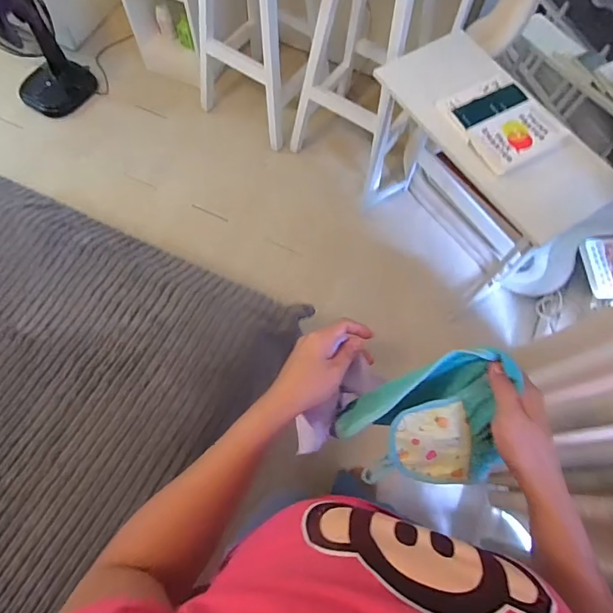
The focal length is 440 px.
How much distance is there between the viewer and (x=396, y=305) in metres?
1.413

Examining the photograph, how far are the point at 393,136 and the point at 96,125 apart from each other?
109.8cm

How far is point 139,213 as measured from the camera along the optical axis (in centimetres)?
153.5

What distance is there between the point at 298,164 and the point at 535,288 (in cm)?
92.2

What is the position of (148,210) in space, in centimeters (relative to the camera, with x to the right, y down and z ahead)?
(-55.2, -33.5, 154.6)

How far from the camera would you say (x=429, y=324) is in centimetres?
137.4

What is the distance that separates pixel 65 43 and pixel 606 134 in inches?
83.56

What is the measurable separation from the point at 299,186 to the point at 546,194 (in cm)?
89.5

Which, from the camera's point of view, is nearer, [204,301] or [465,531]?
[204,301]

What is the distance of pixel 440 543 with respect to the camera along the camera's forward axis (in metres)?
0.310

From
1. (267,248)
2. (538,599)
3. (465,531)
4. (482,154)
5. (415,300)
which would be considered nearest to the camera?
(538,599)

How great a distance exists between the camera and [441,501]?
1.198 meters

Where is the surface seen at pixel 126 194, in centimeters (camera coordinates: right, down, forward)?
(-63.6, -39.7, 156.1)

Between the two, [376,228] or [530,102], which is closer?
[530,102]

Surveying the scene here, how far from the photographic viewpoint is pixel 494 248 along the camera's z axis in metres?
1.356

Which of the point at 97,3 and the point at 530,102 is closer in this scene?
the point at 530,102

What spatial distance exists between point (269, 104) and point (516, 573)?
1500 millimetres

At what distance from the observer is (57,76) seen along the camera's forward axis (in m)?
1.673

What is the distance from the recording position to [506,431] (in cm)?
39.9

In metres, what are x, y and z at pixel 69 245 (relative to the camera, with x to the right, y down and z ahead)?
(-0.448, -0.114, 0.836)

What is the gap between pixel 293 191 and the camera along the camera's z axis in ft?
5.337

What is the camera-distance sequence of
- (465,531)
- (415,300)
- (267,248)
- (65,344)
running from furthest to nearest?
1. (267,248)
2. (415,300)
3. (465,531)
4. (65,344)

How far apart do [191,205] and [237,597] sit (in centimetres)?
150.1
